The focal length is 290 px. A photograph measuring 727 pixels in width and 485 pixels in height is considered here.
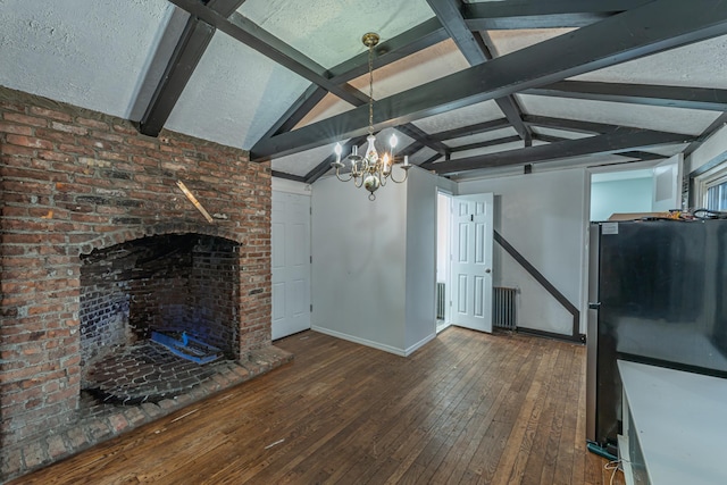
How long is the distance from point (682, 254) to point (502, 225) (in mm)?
2803

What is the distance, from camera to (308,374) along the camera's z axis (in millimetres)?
3059

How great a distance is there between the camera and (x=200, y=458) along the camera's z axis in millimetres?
1917

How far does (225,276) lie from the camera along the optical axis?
3311 millimetres

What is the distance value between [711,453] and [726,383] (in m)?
0.77

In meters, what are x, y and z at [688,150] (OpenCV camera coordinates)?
(3.21, -0.91, 2.86)

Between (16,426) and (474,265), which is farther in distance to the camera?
(474,265)

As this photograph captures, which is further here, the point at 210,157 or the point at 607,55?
the point at 210,157

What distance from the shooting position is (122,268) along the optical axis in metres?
3.19

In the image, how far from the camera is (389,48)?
79.4 inches

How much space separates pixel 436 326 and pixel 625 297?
8.84ft

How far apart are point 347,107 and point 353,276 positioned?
6.99 feet

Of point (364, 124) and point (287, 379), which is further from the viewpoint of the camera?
point (287, 379)

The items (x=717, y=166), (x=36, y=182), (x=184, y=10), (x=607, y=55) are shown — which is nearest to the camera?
(x=607, y=55)

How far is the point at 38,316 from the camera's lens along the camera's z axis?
1978 millimetres

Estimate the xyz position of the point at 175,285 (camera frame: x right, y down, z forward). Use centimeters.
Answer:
(-237, 54, 365)

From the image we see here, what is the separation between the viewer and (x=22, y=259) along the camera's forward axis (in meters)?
1.91

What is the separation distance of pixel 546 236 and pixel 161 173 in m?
4.69

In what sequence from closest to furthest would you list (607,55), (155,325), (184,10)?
(607,55) → (184,10) → (155,325)

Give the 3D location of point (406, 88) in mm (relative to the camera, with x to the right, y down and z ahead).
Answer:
(397, -1440, 2701)

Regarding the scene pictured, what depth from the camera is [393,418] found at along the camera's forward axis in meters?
2.34

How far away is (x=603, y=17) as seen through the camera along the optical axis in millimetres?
1394

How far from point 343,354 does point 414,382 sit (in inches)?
39.2
